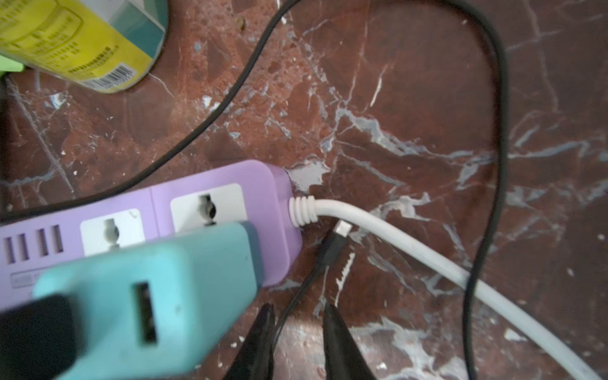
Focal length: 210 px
Does aligning the hand with the teal cube charger seen at x=184, y=280 involve moving right?

nope

so is the matte lavender power strip seen at x=256, y=197 left of the tool tip or what

yep

Along the approach direction, how far is the matte lavender power strip seen at x=256, y=197 past the fingertips in centimetres? Leave out the unit.

1.3

